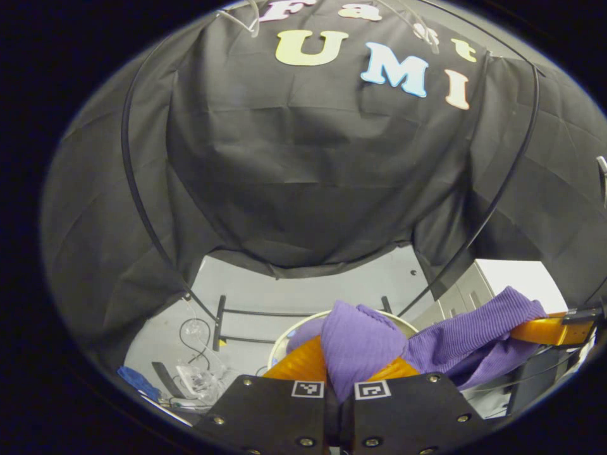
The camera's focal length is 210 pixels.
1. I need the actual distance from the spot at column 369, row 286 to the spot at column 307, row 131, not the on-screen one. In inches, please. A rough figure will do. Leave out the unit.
42
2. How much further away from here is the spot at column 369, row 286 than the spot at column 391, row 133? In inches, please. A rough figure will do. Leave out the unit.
17
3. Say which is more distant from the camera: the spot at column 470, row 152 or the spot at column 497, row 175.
spot at column 470, row 152
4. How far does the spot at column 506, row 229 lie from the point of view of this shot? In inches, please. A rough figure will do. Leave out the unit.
26
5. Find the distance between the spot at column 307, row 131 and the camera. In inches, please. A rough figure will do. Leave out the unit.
29
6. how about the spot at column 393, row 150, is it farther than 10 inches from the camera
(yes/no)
Yes
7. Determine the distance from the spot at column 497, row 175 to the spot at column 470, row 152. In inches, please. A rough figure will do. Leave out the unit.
10
